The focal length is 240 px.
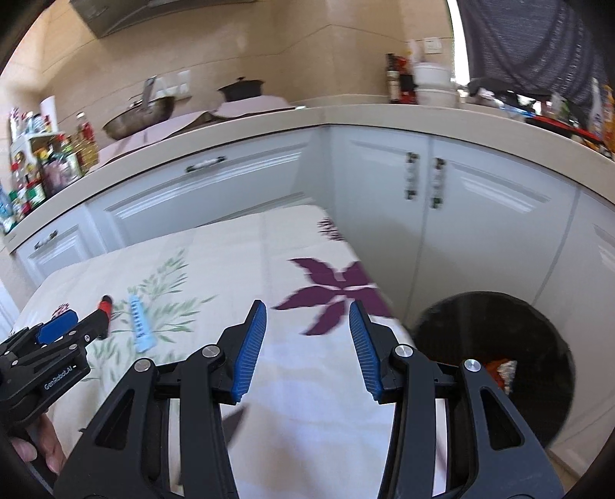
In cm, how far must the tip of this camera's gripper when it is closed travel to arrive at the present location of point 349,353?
7.3

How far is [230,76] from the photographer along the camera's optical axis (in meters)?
0.912

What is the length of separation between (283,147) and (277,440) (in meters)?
0.723

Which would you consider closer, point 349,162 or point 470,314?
point 470,314

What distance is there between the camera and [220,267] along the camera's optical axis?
29.5 cm

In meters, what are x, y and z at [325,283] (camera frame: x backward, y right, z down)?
(-0.249, 0.018, 0.037)

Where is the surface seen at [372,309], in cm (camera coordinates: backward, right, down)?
(-21.0, 5.9, 5.8)

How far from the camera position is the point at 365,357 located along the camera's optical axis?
8.5cm

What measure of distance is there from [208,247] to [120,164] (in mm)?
420

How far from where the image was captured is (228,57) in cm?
85.5

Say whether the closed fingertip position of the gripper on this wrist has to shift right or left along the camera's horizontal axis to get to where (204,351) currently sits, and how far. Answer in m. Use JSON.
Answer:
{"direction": "left", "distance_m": 0.039}

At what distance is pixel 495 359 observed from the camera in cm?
27.1

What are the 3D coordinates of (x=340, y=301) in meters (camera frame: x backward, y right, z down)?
(-0.224, 0.031, 0.052)

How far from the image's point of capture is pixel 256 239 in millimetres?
345

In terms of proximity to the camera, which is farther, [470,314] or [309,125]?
[309,125]

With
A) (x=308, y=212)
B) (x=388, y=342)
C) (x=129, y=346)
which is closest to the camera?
(x=388, y=342)

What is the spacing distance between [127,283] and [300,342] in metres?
0.290

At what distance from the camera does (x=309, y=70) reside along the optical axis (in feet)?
2.685

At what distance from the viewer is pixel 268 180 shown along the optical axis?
2.352 feet

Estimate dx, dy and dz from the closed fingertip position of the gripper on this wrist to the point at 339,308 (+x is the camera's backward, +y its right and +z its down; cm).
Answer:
(-8.8, 2.8, 2.0)

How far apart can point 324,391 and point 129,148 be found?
2.664ft

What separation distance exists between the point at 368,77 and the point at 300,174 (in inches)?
20.64

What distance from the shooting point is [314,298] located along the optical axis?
23.1 cm

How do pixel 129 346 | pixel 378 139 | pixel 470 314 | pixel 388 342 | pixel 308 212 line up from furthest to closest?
pixel 378 139 > pixel 308 212 > pixel 470 314 > pixel 129 346 > pixel 388 342

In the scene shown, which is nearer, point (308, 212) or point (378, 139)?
point (308, 212)

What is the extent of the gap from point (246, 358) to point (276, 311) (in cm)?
14.3

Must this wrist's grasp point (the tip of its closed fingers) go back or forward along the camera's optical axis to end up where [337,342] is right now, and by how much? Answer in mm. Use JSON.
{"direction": "forward", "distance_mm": 56}
